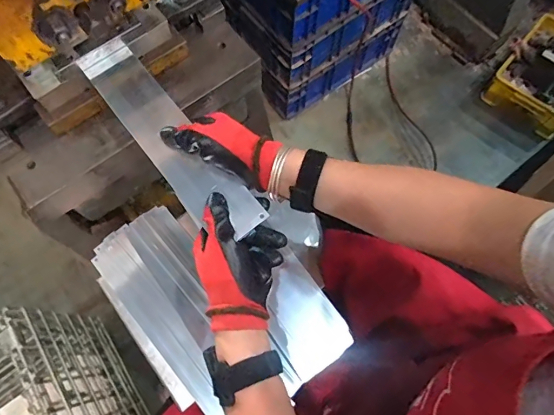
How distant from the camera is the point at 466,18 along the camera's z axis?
51.18 inches

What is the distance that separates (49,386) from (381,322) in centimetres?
52.6

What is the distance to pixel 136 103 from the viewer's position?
46.9 cm

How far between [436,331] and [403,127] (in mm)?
903

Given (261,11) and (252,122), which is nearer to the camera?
(252,122)

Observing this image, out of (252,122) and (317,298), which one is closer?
(317,298)

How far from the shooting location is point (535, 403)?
0.862ft

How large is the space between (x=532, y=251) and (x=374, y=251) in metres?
0.254

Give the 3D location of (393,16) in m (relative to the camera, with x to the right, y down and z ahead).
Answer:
(0.350, -0.577, 1.200)

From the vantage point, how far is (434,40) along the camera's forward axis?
1.382 metres

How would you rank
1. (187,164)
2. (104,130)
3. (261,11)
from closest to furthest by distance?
1. (187,164)
2. (104,130)
3. (261,11)

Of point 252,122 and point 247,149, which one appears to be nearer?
point 247,149

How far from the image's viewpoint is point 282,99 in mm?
1230

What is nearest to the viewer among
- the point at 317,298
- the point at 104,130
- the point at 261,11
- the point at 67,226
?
the point at 104,130

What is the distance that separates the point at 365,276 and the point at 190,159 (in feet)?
0.914

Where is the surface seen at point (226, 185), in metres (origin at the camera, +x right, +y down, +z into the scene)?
(-0.056, -0.025, 0.442)

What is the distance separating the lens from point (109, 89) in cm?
46.9

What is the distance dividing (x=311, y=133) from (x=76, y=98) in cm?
86.9

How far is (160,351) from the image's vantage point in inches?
23.04

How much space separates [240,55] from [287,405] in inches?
17.09

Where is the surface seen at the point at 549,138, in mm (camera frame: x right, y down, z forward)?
(813, -209, 1229)

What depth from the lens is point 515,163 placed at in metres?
1.274

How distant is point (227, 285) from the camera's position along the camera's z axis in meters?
0.387
